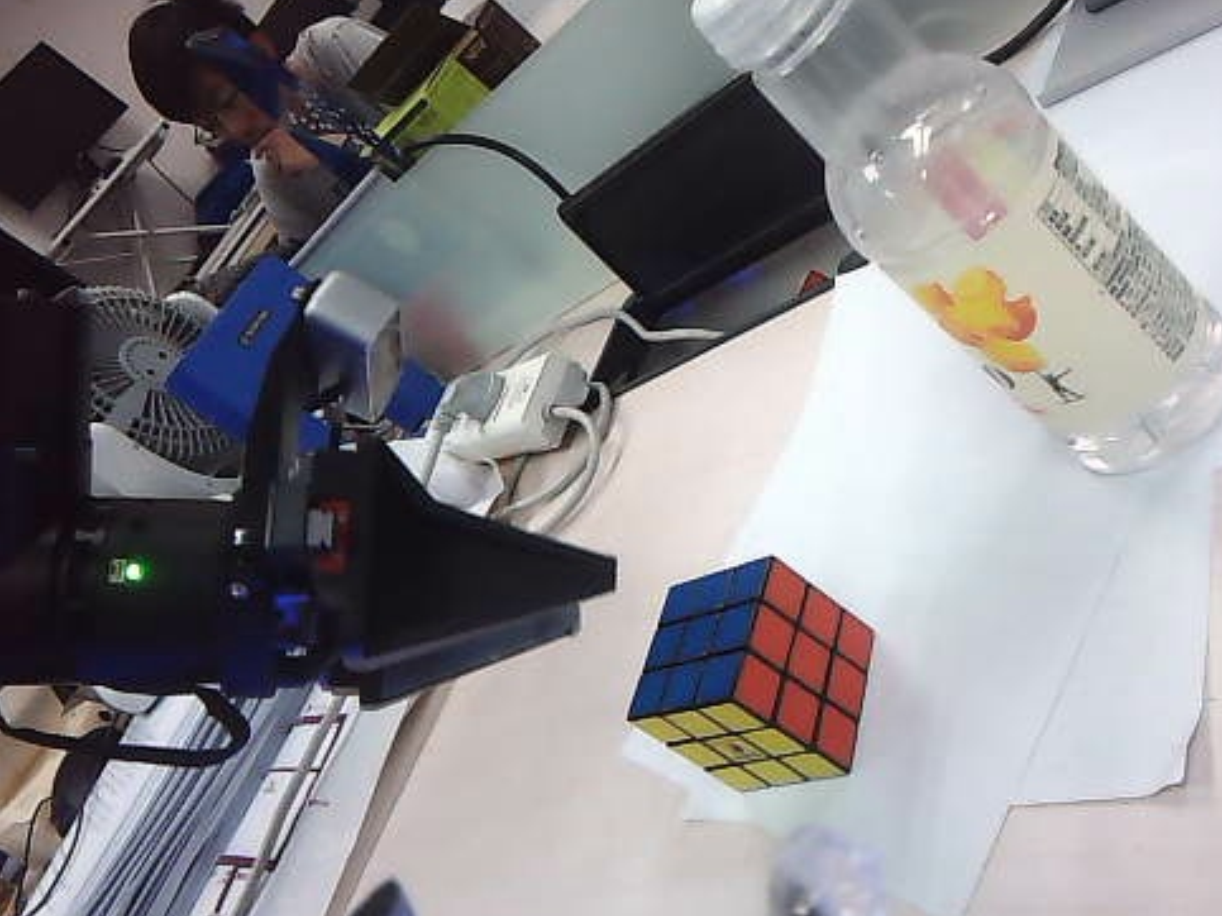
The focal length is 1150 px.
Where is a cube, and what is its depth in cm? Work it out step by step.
Location: (752, 681)
Opposite edges: (654, 639), (861, 708)
Apparent size = √((861 - 654)² + (708 - 639)²) = 218 px
Physical size ≈ 7.8 cm
Depth = focal length × physical size / apparent size = 1150 × 7.8 / 218 = 41.1 cm
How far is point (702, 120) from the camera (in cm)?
69.0
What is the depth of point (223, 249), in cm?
379.5
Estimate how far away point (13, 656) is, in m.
0.325
